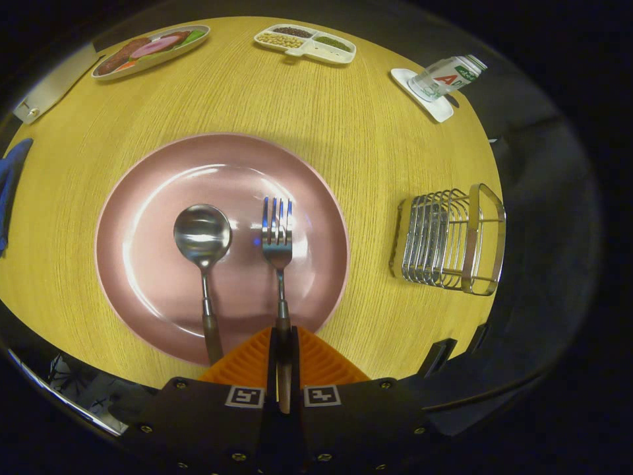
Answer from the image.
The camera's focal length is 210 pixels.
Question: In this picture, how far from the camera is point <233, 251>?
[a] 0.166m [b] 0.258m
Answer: [a] 0.166m

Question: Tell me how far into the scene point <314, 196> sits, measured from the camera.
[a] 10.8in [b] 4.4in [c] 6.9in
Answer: [c] 6.9in

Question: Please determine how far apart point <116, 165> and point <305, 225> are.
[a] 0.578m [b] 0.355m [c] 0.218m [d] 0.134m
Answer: [c] 0.218m

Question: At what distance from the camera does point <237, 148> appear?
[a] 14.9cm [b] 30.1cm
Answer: [a] 14.9cm

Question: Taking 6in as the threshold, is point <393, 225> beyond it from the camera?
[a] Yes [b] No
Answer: [a] Yes

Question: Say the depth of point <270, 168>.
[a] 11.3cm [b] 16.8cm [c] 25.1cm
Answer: [b] 16.8cm

